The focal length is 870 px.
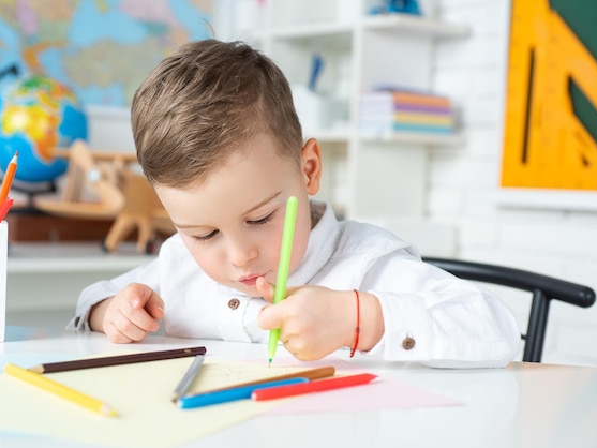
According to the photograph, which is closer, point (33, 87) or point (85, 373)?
point (85, 373)

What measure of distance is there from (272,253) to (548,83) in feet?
5.06

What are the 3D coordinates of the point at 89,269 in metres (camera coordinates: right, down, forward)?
(-0.49, 0.11, 2.03)

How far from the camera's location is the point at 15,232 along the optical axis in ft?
7.46

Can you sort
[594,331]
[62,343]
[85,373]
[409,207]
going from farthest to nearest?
[409,207] > [594,331] > [62,343] > [85,373]

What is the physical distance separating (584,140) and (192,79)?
1.50 meters

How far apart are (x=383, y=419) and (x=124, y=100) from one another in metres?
2.21

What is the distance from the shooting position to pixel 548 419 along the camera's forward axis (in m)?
0.65

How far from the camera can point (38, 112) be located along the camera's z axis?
227cm

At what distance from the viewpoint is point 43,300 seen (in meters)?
2.15

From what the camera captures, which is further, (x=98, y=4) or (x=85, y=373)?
(x=98, y=4)

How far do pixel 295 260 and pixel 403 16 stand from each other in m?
1.51

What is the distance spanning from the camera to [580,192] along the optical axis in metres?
2.15

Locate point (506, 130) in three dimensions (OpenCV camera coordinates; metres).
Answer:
(0.55, -0.25, 2.31)

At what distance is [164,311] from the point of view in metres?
1.08

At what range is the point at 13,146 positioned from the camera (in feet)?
7.46

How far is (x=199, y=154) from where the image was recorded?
87 cm

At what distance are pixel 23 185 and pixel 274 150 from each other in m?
1.71

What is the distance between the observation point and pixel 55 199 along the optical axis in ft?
8.25

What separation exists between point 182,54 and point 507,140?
4.93 ft

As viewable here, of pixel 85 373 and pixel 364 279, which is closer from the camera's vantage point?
pixel 85 373

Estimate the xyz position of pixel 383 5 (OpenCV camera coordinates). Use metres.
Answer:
(0.24, -0.61, 2.45)

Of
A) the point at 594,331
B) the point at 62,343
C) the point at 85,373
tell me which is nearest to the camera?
the point at 85,373
